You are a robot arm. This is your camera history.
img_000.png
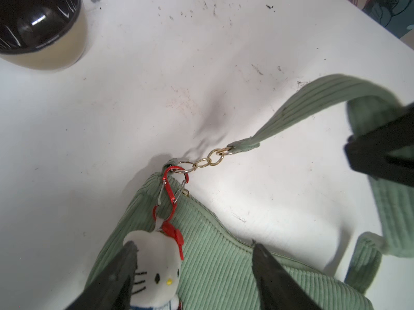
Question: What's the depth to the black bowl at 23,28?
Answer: Estimated at 0.188 m.

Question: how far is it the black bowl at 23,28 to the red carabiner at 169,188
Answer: Just about 0.248 m.

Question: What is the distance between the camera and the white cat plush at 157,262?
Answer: The white cat plush at 157,262 sits about 0.131 m away.

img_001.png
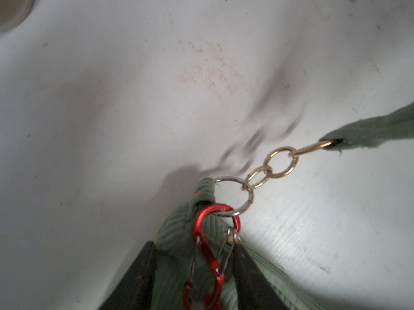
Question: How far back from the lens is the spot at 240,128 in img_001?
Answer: The camera is 0.127 m from the spot at 240,128 in img_001.

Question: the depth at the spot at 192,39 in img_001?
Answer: That's 0.129 m.

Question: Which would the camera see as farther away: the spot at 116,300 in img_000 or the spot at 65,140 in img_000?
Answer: The spot at 65,140 in img_000 is further.

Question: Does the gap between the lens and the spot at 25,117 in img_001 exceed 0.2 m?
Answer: No

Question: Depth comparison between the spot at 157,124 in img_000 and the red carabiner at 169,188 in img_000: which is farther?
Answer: That's the spot at 157,124 in img_000.

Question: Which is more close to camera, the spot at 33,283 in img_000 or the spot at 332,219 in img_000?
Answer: The spot at 33,283 in img_000 is closer to the camera.

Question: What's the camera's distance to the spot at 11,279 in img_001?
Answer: Roughly 0.116 m from the viewpoint.

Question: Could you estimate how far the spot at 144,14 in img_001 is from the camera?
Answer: Maybe 0.129 m.

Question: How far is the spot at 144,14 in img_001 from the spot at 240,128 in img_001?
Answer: approx 0.110 m

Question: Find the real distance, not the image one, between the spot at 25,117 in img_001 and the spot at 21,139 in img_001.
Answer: roughly 0.015 m

